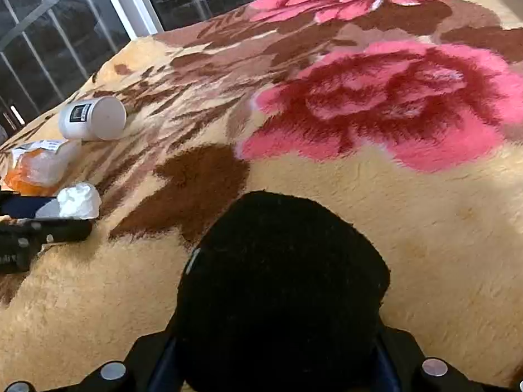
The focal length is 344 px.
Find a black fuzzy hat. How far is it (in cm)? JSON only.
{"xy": [281, 308], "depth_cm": 8.5}
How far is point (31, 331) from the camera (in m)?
0.166
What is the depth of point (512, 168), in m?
0.145
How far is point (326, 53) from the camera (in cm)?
28.3
